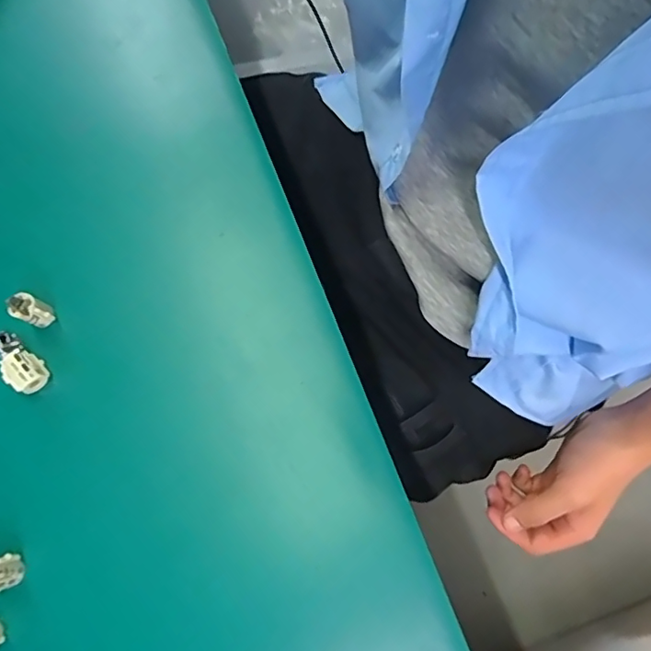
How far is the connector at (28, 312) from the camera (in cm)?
29.6
